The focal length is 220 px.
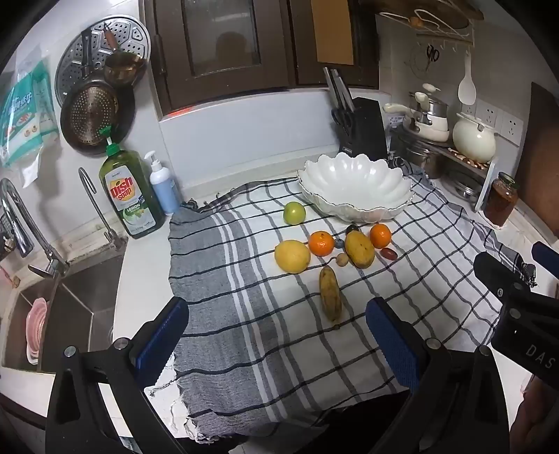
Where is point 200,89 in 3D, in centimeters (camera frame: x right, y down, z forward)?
(-21.0, -40.4, 45.8)

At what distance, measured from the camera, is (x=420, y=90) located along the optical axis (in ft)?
1.735

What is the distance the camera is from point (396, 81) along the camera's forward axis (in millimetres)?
554

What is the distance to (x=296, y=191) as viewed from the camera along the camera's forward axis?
56.5 centimetres

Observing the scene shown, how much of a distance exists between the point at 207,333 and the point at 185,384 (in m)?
0.090

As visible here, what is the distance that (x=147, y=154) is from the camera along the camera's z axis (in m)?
0.425

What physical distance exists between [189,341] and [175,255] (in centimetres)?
20.2

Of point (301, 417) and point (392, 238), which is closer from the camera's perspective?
point (301, 417)

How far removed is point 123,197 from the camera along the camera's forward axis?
1.335 feet

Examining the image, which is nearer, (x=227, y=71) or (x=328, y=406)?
(x=328, y=406)

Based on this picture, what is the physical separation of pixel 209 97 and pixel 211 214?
1.088 ft

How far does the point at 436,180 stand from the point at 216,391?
0.834m

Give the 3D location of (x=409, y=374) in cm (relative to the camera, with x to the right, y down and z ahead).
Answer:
(4.9, 5.1, 5.6)

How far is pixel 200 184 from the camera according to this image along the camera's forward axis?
0.576 m

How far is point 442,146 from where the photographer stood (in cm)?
48.3

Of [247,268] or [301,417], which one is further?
[247,268]

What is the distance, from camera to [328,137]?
642mm
